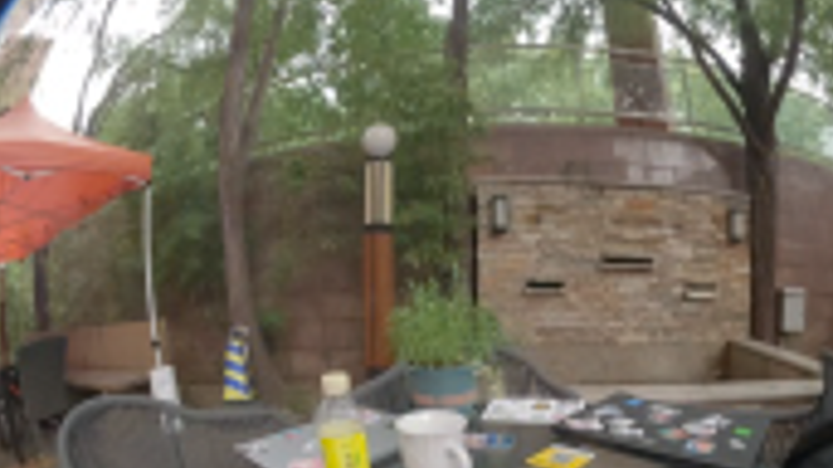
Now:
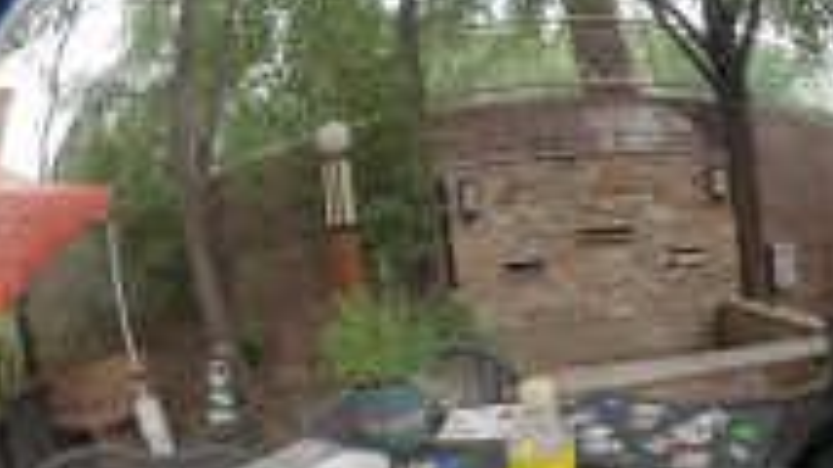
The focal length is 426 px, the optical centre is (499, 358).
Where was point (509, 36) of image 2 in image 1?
[549, 58]
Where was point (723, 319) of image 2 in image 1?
[728, 355]
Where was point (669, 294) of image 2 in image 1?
[680, 327]
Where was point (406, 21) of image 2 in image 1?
[456, 33]
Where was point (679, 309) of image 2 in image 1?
[687, 342]
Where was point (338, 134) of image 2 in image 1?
[384, 135]
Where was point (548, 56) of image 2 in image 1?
[585, 81]
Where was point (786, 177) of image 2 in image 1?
[802, 225]
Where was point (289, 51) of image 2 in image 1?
[334, 46]
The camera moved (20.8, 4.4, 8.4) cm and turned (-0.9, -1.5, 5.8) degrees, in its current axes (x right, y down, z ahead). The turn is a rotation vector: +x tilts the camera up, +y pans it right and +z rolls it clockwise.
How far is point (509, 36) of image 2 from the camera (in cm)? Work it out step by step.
In image 1: (549, 58)
Lens distortion: too large to triangulate
Depth ~ 295.8 cm
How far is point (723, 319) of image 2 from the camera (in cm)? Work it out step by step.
In image 1: (728, 355)
Lens distortion: too large to triangulate
Depth ~ 356.4 cm
